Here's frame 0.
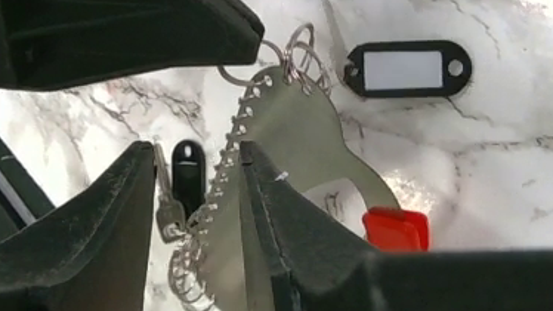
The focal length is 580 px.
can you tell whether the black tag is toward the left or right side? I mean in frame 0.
right
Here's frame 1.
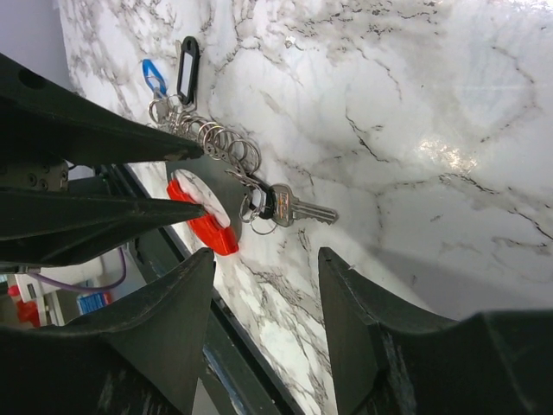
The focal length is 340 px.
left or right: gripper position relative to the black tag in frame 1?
right
